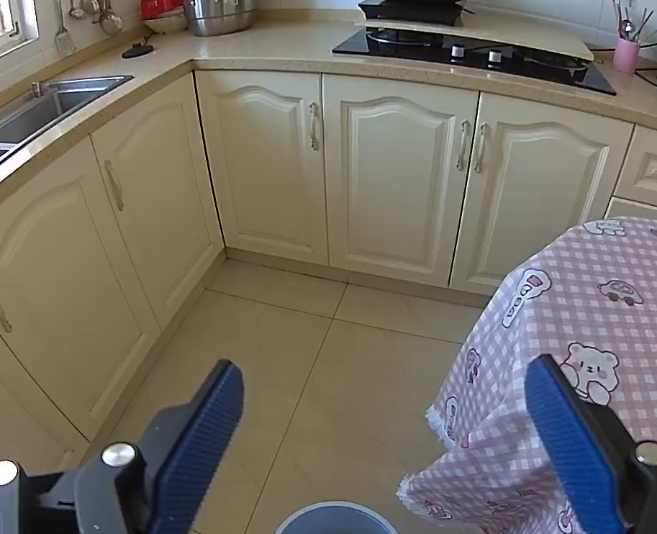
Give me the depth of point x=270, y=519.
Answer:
95.0 cm
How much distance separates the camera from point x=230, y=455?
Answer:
108.3 cm
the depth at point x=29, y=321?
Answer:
78.4 cm
